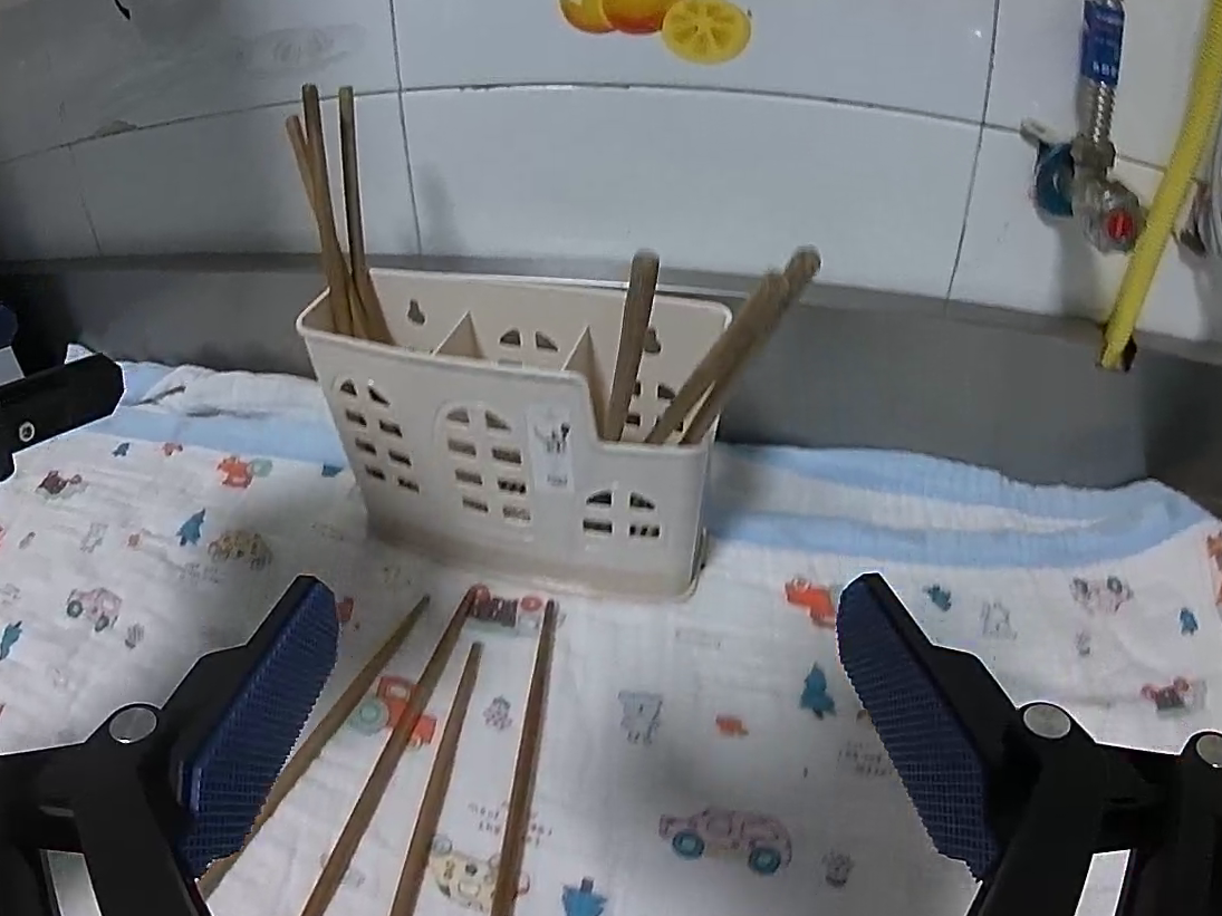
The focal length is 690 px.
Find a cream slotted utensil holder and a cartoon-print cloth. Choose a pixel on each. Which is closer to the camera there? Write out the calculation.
Cream slotted utensil holder: at (475, 451), depth: about 30.6 cm
Cartoon-print cloth: at (737, 905), depth: about 21.4 cm
Depths: 21.4 < 30.6
Answer: cartoon-print cloth
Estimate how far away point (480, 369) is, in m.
0.273
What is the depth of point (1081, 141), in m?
0.266
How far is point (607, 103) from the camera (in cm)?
35.1
